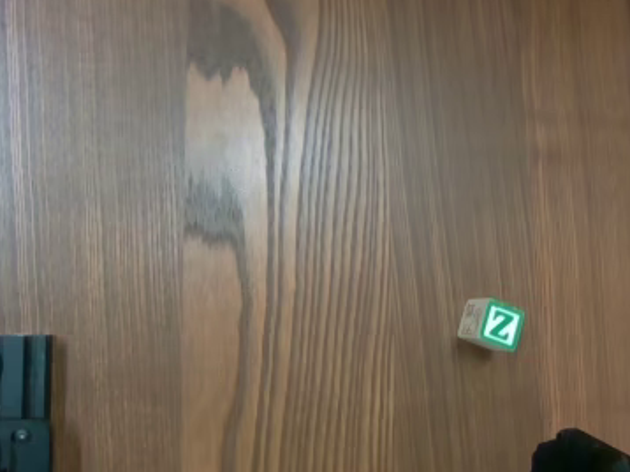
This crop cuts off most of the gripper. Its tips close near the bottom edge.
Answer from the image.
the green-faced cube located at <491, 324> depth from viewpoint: 15.7 inches
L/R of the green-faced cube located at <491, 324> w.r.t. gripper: right
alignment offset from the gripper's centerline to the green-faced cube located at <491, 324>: 5.9 inches right; 5.7 inches down
